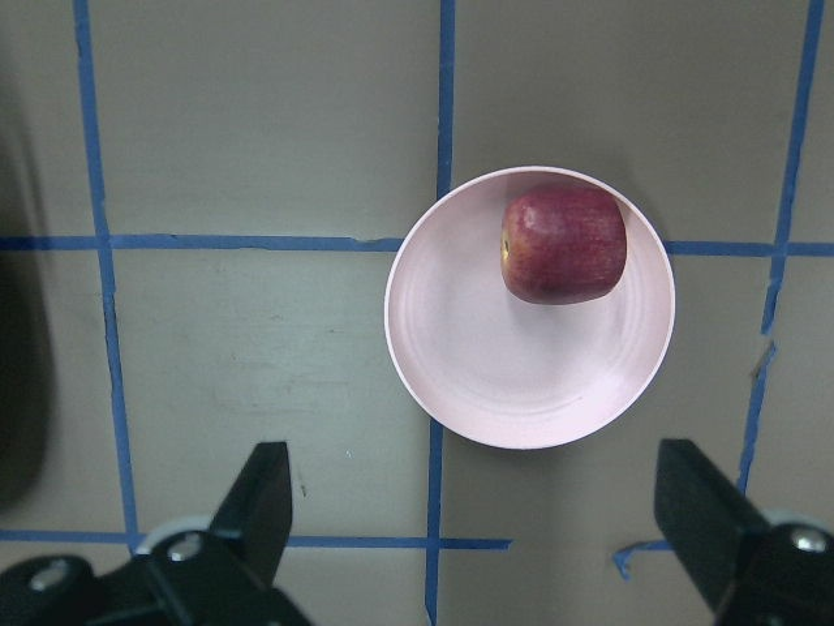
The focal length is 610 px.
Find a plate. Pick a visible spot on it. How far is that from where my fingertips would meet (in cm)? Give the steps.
Where the fingertips would meet: pixel (471, 458), depth ~ 15.9 cm
Plate: pixel (495, 380), depth ~ 44.3 cm
Ahead = object depth - fingertip depth = 44.3 - 15.9 = 28.4 cm
Right of the fingertips ~ 3.8 cm
Down from the fingertips ~ 1.2 cm
Total distance = sqrt(ahead**2 + right**2 + down**2) = sqrt(28.4**2 + 3.8**2 + 1.2**2) = 28.7 cm
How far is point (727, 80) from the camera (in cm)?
40.3
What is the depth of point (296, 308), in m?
0.439
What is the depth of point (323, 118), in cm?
40.9
